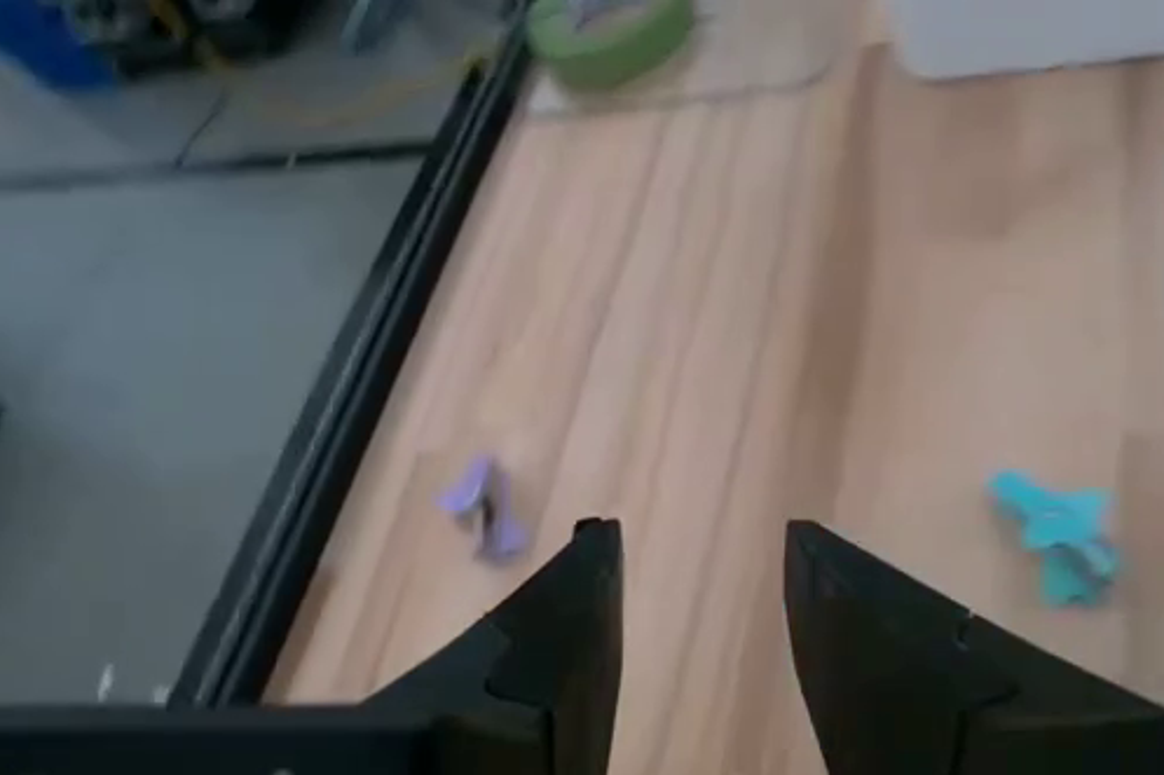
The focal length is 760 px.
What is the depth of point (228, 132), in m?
2.504
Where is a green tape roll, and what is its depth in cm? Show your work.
Location: (610, 50)
Edge pixels: (532, 45), (680, 45)
Size in pixels = 680 − 532 = 148 px
Actual size ≈ 10.6 cm
Depth = focal length × actual size / size in pixels = 760 × 10.6 / 148 = 54.4 cm
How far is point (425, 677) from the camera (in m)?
0.063
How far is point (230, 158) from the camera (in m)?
2.426
